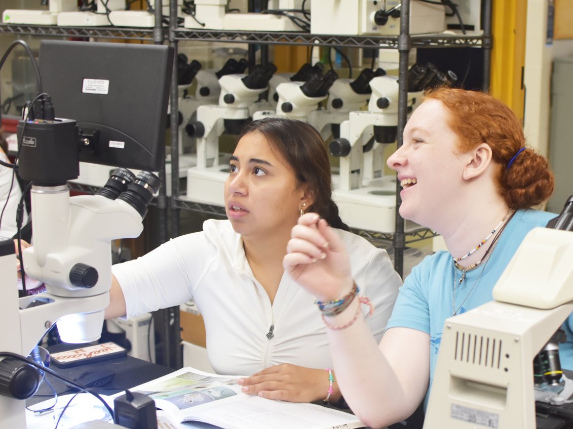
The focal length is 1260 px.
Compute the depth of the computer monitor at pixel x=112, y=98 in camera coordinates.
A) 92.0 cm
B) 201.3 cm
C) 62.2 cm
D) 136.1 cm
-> B) 201.3 cm
